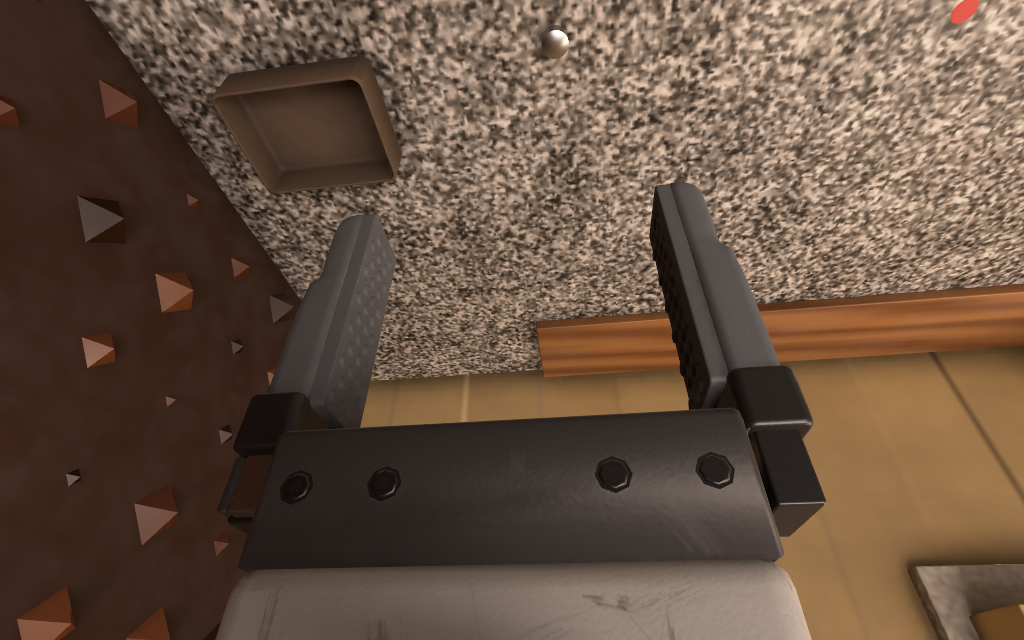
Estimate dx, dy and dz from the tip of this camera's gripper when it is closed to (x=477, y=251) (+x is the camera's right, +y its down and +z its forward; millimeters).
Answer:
(-42, -58, 463)

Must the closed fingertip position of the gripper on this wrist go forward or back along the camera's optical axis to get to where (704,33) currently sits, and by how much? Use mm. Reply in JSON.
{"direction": "forward", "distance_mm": 271}

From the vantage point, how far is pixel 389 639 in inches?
2.20

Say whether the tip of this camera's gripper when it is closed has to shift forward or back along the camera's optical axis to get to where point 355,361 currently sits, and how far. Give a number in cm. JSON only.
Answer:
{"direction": "back", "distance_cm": 2.2}

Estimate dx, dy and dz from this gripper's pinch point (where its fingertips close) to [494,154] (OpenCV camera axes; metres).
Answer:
(-0.018, -0.139, 0.359)

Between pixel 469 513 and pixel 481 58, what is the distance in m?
0.429

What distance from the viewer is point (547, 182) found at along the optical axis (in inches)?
20.20

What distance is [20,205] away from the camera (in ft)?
1.065

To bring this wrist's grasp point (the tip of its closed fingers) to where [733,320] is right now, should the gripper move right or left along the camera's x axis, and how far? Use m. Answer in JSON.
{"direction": "right", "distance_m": 0.039}

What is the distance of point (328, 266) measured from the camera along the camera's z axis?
114 millimetres

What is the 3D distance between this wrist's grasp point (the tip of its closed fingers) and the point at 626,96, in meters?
0.373

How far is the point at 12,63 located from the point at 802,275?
767 millimetres

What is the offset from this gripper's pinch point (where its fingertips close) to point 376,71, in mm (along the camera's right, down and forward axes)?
(-118, -190, 296)

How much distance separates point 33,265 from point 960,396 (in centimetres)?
104.1

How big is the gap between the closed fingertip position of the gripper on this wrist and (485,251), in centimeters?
46.8

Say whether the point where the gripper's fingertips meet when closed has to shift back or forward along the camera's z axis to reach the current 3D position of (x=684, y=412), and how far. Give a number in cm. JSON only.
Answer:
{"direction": "back", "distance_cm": 5.9}

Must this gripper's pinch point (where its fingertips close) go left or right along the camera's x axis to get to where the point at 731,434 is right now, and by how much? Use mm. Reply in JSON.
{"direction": "right", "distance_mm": 29}

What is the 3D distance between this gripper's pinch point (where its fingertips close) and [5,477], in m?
0.380

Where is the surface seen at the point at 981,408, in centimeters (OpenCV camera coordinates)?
(65.7, 12.4, 68.8)

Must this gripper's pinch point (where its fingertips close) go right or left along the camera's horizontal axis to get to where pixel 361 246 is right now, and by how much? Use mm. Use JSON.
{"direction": "left", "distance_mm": 37}
